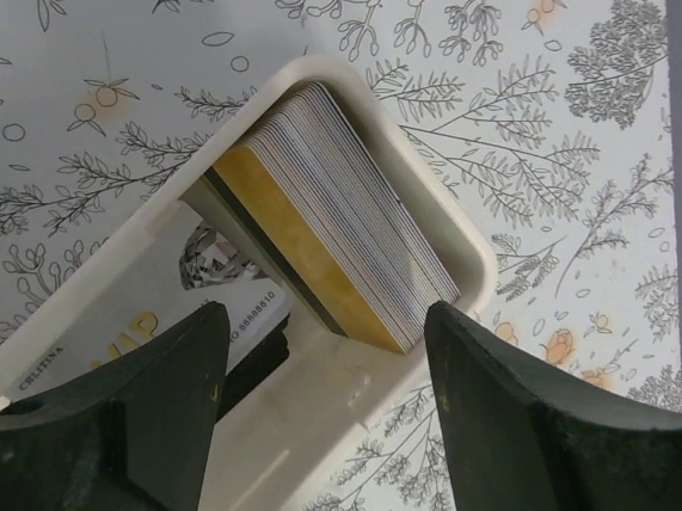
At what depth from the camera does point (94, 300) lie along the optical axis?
163 mm

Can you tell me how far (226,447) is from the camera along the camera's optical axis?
189 mm

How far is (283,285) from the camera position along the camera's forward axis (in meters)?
0.193

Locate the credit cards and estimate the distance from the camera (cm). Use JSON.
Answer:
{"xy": [343, 220], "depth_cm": 15.5}

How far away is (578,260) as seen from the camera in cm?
26.5

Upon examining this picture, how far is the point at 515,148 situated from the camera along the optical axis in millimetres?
237

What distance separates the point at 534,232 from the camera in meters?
0.250

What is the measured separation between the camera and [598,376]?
28.7cm

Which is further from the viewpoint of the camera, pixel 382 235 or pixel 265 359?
pixel 265 359

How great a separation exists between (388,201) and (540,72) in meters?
0.124

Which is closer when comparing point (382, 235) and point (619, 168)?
point (382, 235)

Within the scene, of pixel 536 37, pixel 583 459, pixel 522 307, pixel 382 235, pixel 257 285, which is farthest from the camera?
pixel 522 307

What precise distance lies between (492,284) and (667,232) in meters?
0.169

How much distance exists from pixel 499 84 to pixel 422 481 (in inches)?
7.56

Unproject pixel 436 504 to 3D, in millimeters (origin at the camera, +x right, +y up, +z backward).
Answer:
(48, -126, -263)

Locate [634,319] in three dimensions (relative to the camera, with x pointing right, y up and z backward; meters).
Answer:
(0.163, -0.035, -0.289)

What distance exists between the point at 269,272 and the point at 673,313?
0.244 m

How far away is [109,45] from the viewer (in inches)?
6.66
